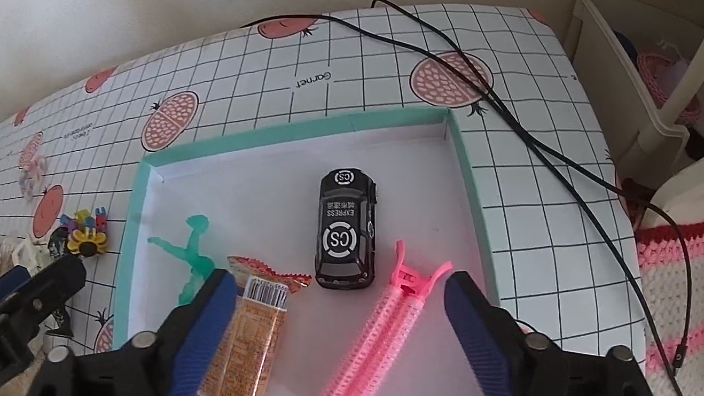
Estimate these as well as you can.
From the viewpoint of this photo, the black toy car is 18.4 centimeters away.
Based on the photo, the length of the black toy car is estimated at 6.9 centimeters.
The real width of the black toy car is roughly 3.0 centimeters.
